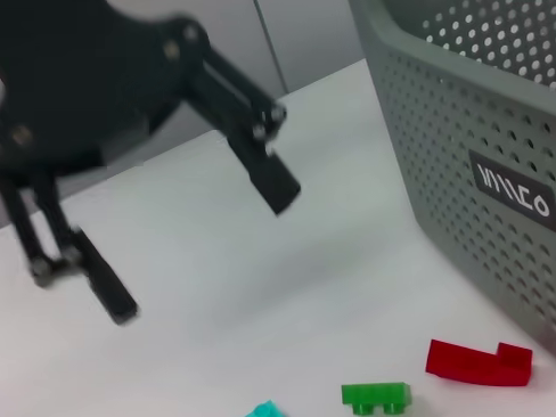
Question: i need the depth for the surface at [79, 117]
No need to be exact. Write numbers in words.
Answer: Twenty-seven centimetres.

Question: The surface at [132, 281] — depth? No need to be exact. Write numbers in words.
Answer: Fifty-two centimetres.

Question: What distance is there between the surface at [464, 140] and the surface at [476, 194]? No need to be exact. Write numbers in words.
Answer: Three centimetres.

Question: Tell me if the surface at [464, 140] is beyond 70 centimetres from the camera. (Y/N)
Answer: N.

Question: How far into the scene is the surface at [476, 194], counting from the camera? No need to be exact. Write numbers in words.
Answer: Thirty-three centimetres.

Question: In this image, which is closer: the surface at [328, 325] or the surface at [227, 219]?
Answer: The surface at [328, 325].

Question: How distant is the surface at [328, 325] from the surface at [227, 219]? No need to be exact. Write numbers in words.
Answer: Sixteen centimetres.

